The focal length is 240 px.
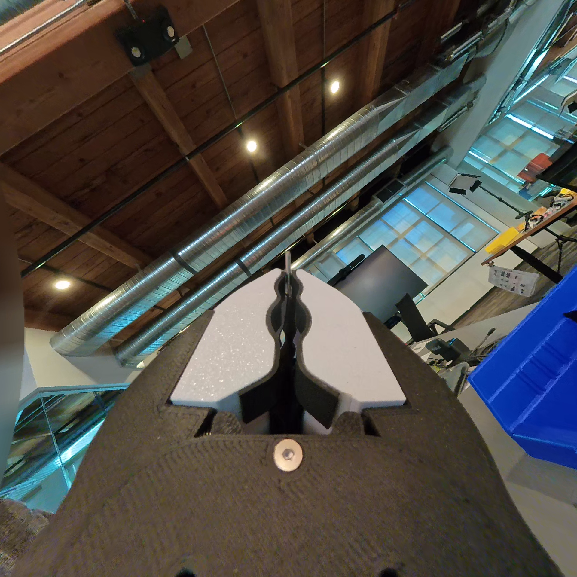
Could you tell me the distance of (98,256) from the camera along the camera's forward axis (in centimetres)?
276.4

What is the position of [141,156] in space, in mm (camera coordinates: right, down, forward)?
(-1389, -1252, 2290)

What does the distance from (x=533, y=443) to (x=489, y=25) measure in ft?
16.727

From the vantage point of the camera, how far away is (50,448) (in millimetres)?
3935

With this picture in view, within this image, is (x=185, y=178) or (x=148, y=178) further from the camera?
(x=185, y=178)

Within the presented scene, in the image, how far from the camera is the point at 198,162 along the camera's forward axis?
235.3 centimetres

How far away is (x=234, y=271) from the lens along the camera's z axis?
3.496 m

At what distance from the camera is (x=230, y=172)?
3.040m

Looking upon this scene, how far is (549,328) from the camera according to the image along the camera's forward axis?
0.266m

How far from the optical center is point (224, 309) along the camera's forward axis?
0.096m

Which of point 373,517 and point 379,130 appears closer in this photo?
point 373,517

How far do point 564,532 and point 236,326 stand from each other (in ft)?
0.993

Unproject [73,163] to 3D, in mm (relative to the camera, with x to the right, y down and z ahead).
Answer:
(-1787, -1044, 2015)

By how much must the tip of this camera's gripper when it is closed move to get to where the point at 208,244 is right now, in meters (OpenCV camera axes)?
(-0.932, -0.510, 2.685)

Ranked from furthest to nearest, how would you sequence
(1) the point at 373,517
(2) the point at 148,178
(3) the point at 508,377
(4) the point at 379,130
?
(4) the point at 379,130
(2) the point at 148,178
(3) the point at 508,377
(1) the point at 373,517

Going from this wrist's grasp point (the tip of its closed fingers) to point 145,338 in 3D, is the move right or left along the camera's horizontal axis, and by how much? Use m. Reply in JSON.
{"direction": "left", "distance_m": 1.981}

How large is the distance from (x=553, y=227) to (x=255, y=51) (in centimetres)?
624.0

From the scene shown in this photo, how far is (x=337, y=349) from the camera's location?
0.079m

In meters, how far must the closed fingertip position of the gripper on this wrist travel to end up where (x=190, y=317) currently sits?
3.738

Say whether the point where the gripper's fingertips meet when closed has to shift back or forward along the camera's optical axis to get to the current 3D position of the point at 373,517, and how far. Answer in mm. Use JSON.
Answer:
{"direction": "back", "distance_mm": 103}

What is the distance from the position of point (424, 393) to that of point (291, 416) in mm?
91

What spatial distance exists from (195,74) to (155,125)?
55.3cm

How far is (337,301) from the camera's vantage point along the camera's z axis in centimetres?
10.2

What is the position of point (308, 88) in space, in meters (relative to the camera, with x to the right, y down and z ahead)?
(0.233, -2.360, 2.861)

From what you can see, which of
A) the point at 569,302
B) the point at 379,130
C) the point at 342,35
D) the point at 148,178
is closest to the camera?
the point at 569,302

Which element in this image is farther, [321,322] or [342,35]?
[342,35]
